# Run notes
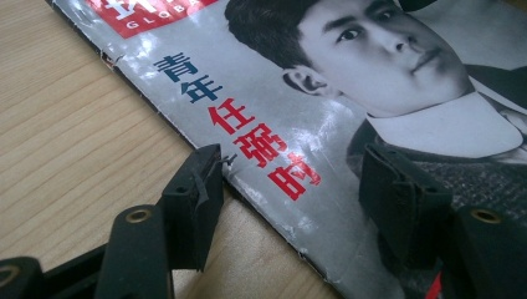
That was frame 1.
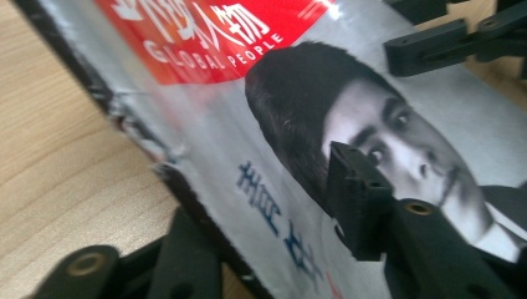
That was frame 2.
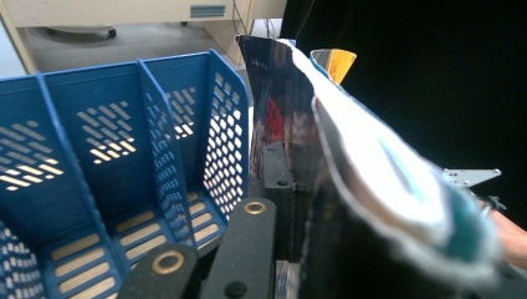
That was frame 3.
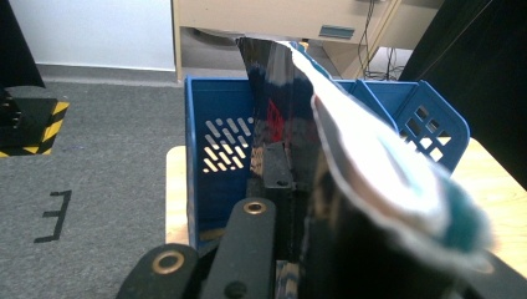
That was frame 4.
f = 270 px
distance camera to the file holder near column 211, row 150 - 293 millimeters
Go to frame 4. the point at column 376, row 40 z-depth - 1689 millimeters
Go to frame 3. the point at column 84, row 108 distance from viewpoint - 274 millimeters
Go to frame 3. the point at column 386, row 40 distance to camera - 1422 millimeters
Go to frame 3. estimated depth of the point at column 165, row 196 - 379 millimeters
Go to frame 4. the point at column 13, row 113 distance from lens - 1156 millimeters
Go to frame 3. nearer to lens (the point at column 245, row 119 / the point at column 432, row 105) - The point at column 245, row 119
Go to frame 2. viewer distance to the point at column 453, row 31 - 132 millimeters
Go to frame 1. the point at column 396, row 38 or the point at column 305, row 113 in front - The point at column 305, row 113
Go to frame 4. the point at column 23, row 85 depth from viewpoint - 1219 millimeters
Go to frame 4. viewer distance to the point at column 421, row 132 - 296 millimeters
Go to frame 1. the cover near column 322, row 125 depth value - 105 millimeters
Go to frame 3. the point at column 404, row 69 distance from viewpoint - 1326 millimeters
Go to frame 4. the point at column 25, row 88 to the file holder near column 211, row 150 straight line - 1572 millimeters
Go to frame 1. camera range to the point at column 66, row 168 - 109 millimeters
